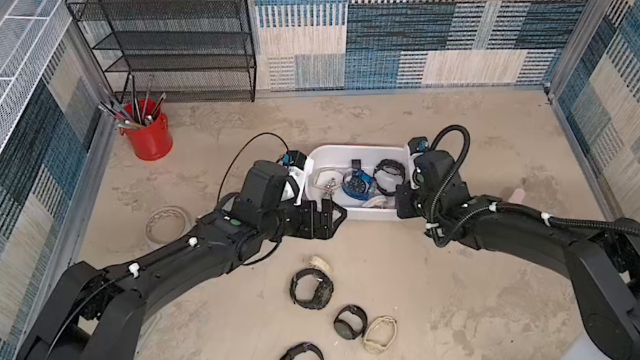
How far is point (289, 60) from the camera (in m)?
1.194
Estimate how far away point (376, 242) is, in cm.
95.5
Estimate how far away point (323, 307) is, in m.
0.871
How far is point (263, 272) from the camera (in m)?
0.931
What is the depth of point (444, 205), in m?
0.737
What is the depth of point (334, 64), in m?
1.210
